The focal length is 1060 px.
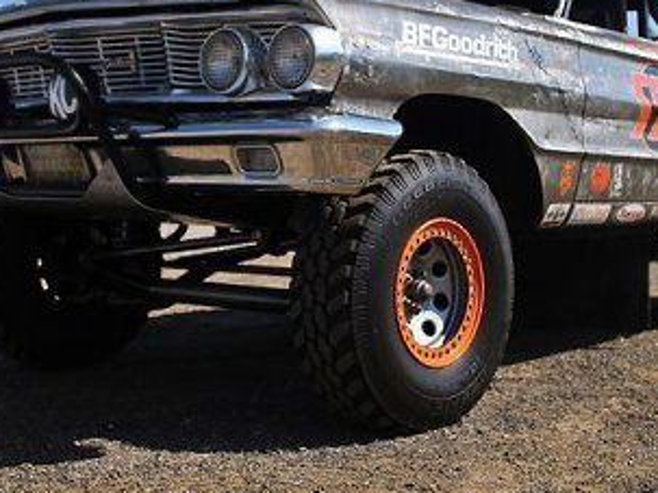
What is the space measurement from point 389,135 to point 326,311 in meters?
0.62

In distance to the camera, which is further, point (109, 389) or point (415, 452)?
point (109, 389)

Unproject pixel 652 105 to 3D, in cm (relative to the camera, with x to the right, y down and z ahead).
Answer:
(160, -70, 523)

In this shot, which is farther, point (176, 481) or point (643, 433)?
point (643, 433)

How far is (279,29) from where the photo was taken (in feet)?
11.1

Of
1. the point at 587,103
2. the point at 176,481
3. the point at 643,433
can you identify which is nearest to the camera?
the point at 176,481

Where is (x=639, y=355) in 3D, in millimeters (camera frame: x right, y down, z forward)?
(1619, 562, 5591)

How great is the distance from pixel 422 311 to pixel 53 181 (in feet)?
4.68

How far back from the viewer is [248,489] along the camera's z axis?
311 cm

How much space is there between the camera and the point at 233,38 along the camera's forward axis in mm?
3417

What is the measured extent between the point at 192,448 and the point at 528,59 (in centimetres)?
203

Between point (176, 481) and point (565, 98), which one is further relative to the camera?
point (565, 98)

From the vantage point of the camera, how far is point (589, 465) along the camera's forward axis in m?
3.41

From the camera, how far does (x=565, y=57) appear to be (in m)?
4.54

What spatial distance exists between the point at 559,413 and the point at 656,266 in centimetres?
775

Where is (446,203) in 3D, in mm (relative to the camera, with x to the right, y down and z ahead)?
(419, -156, 3797)

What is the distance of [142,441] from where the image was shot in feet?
12.2

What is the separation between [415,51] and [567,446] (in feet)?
4.76

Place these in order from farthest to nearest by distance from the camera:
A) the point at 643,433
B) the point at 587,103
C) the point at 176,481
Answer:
the point at 587,103
the point at 643,433
the point at 176,481

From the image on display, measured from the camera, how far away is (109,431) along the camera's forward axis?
3.88 meters

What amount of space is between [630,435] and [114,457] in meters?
1.79

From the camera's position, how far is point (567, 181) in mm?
4586

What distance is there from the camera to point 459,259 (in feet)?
13.0
